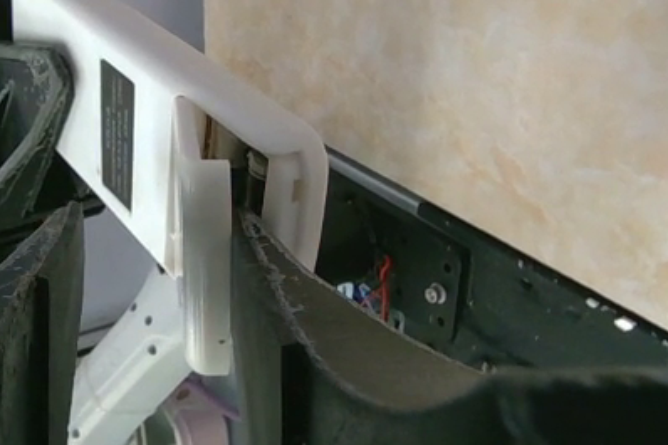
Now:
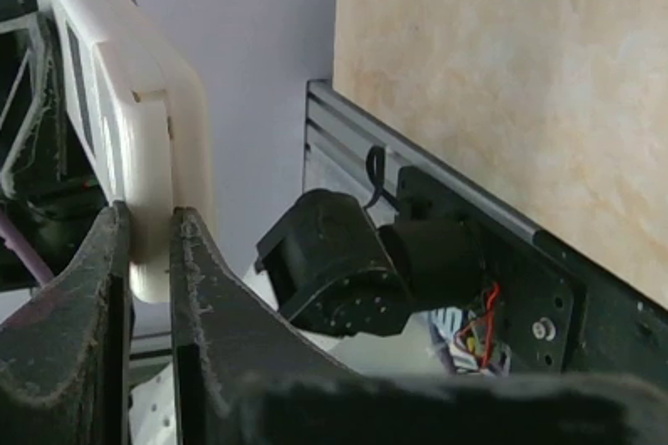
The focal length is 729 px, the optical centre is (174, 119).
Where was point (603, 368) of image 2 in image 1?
[490, 323]
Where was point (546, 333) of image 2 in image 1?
[437, 297]
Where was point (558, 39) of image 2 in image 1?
[429, 23]
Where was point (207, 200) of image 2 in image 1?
moved
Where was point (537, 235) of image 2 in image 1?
[422, 208]
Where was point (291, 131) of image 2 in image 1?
hidden
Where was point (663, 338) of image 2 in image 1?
[543, 290]
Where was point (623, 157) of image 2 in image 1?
[497, 129]
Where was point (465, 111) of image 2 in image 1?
[343, 95]
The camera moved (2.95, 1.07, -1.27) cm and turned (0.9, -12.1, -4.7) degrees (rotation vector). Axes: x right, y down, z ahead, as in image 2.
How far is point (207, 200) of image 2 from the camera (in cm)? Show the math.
Match in image 1: it moved, so can't triangulate
Depth by eye ≈ 14.4 cm
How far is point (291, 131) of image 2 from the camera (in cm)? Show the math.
Match in image 1: hidden, so can't triangulate
Depth by eye ≈ 79.9 cm
